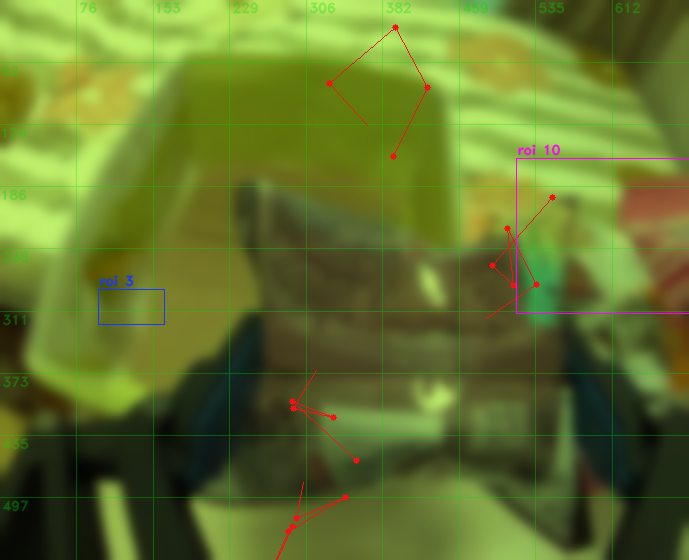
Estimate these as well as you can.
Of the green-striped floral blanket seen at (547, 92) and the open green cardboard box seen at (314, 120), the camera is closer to the open green cardboard box.
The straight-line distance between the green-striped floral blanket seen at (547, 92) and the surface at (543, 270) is 108.4 cm.
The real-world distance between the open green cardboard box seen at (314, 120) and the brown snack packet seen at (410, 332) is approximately 36.2 cm.
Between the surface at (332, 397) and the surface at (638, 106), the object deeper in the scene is the surface at (638, 106).
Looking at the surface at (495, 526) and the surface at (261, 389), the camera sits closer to the surface at (261, 389).
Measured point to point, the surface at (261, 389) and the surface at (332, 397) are 2.0 cm apart.
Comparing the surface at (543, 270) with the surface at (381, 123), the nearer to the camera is the surface at (543, 270).
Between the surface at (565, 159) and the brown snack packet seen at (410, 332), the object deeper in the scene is the surface at (565, 159).
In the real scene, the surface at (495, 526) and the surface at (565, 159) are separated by 83.0 cm, point to point.
